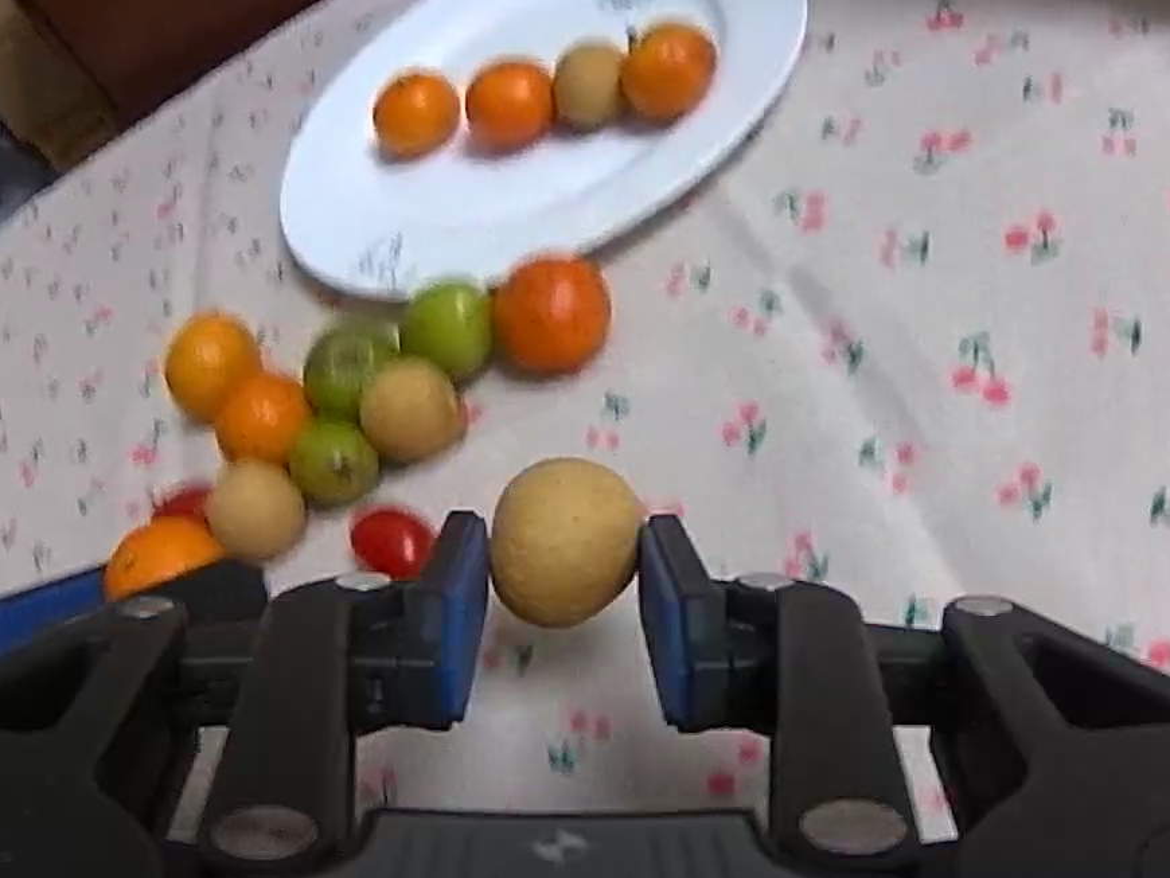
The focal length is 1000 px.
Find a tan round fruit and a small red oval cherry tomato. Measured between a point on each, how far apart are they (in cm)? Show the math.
Tan round fruit: pixel (566, 523), depth ≈ 14.5 cm
Small red oval cherry tomato: pixel (394, 541), depth ≈ 23.5 cm
Difference across the image ≈ 4.8 cm
Depth difference = 23.5 − 14.5 = 9.0 cm
Total distance = √(difference across the image² + depth difference²) = √(4.8² + 9.0²) = 10.2 cm
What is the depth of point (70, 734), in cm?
6.4
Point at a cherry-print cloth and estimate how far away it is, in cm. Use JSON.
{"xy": [1134, 280], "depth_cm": 20.3}
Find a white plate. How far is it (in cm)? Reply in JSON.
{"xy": [371, 226], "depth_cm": 33.8}
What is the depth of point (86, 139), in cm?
70.4
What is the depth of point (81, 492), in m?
0.331
